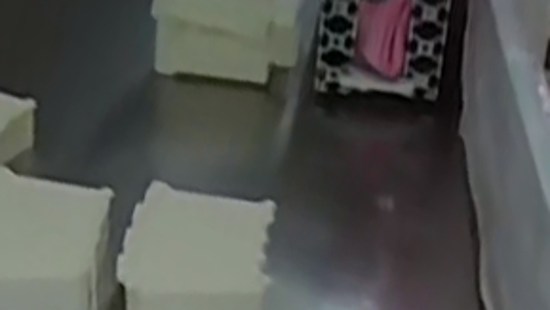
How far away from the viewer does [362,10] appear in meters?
0.952

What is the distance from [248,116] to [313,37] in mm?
88

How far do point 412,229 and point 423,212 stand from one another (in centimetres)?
1.7

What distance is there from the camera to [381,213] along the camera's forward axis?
2.998 feet

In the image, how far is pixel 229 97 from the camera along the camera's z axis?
0.924 m

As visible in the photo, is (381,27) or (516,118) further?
(381,27)

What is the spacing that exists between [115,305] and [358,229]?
0.368 meters

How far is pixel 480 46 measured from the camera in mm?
826

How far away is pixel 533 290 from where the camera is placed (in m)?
0.471

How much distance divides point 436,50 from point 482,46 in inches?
3.57

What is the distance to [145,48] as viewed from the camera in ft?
3.078

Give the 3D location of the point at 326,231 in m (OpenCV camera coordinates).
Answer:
(0.044, 0.065, 0.918)

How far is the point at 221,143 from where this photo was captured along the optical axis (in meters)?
0.926

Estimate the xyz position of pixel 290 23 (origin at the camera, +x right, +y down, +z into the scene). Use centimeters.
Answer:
(1.3, -11.2, 91.1)

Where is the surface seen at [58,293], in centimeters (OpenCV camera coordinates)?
(-12.0, 7.7, 59.4)

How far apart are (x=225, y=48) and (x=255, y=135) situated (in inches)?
3.15

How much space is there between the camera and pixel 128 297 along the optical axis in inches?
22.88

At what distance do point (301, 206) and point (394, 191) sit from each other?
83mm

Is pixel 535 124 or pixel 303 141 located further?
pixel 303 141

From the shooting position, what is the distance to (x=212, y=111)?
0.928m

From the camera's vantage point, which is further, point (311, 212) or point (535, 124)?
point (311, 212)
